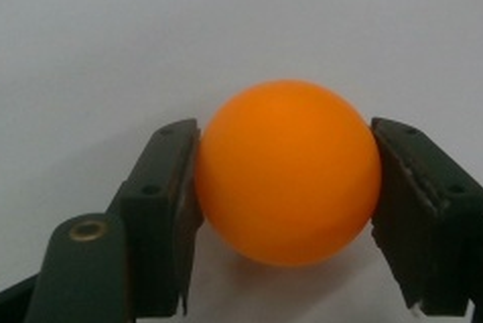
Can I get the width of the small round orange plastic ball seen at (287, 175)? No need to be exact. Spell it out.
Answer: four centimetres
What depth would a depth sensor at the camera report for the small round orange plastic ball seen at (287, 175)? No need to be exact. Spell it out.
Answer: eight centimetres
